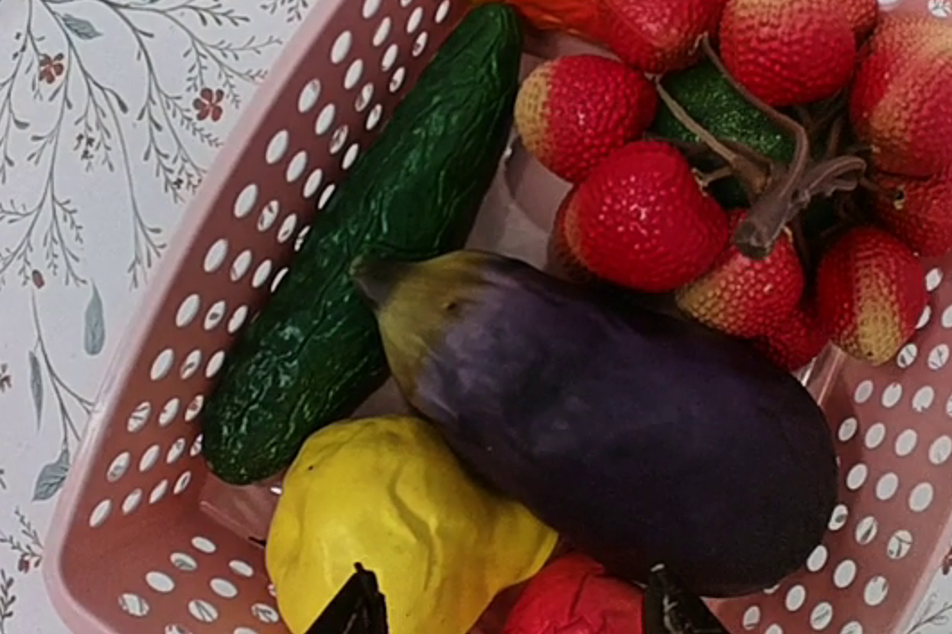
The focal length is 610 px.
[request] Name the object, the eggplant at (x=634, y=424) or the pink basket at (x=155, y=572), that is farther from the gripper's fingertips.
[reply] pink basket
[request] With the eggplant as reference, answer right or left: where is the cucumber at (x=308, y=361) in the image?
[reply] left
[request] Would a 4 cm advance along the gripper axis leave the fingertips short of the level of the cucumber? Return a boolean.
[reply] True
[request] which way does the pink basket at (x=155, y=572) move in the image to get to the cucumber, up or down?
[reply] up
